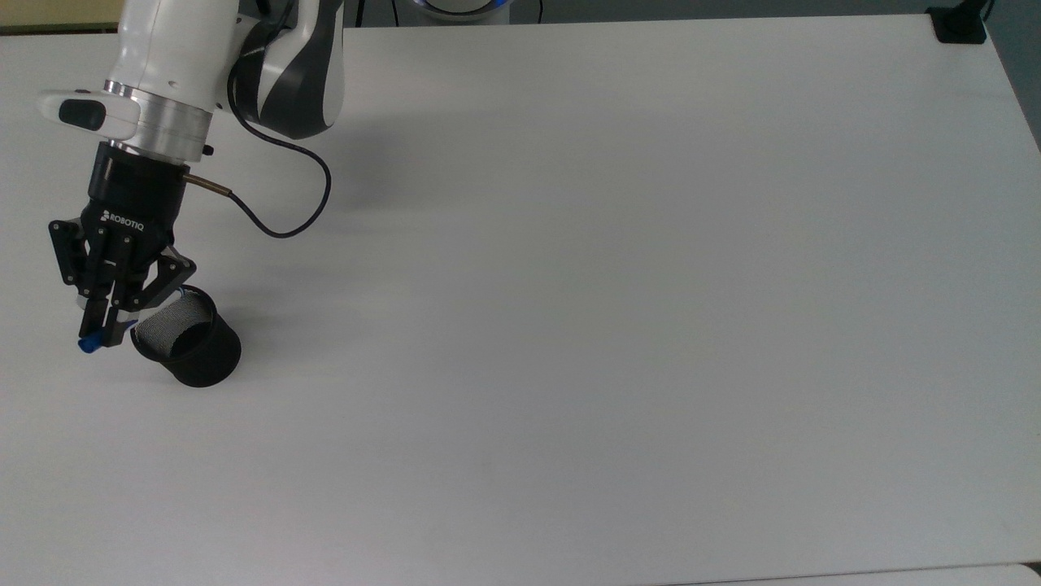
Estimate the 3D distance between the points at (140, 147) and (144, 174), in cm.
2.3
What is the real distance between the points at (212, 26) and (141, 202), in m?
0.161
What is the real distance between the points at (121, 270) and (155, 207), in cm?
6.6
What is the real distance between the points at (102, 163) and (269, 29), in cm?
19.9
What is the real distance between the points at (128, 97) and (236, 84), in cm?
11.1
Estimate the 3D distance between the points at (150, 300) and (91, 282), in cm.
5.6
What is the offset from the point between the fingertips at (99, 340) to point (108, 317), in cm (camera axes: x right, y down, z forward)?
1.6, -2.1, -1.5
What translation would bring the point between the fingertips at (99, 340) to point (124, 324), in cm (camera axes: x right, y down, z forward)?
2.6, -1.5, -0.6
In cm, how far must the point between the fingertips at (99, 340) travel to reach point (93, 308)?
3.2
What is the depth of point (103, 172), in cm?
61.3
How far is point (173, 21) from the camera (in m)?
0.593
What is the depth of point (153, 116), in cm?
60.3
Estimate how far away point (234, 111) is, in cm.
71.6
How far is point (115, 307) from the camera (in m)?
0.647
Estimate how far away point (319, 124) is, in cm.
72.1
